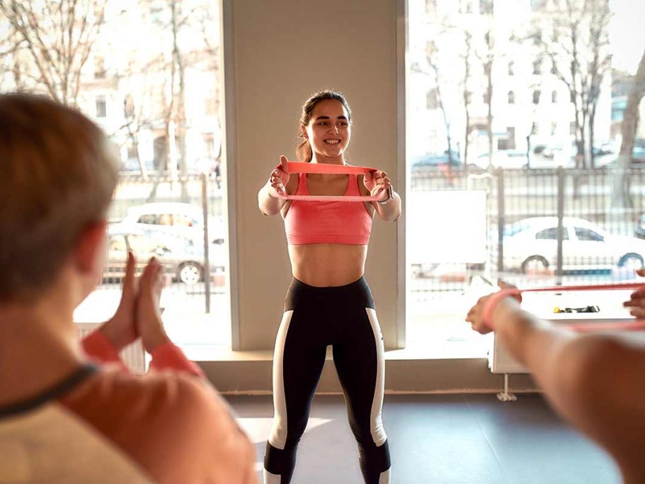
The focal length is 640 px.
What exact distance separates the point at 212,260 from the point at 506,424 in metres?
2.20

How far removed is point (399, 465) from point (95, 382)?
8.97 feet

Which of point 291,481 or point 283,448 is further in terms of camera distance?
point 291,481

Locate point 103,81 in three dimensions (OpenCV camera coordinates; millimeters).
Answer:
(-1485, -1083, 4366)

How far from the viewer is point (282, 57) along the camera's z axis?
13.5ft

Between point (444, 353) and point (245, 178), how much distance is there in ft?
5.82

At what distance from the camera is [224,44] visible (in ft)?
13.5

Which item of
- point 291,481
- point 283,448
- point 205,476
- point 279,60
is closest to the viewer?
point 205,476

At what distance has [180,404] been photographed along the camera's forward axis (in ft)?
2.64

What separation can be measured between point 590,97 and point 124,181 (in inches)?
127

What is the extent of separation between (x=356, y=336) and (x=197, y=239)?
2.15m

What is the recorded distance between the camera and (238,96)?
4165mm

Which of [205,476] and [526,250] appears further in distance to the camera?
[526,250]

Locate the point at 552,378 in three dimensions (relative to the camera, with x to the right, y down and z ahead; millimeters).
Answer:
(279, 166, 777)

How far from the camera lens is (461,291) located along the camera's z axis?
15.0 feet

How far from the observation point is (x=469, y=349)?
440 centimetres

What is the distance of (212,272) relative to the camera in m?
4.50

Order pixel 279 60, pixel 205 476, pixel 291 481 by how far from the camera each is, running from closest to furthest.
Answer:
1. pixel 205 476
2. pixel 291 481
3. pixel 279 60

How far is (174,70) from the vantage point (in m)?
4.34

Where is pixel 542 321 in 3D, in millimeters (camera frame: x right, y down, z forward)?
(328, 118, 954)

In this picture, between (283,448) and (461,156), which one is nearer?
(283,448)

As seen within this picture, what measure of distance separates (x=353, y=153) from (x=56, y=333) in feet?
11.6

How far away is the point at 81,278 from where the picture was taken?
0.82 metres
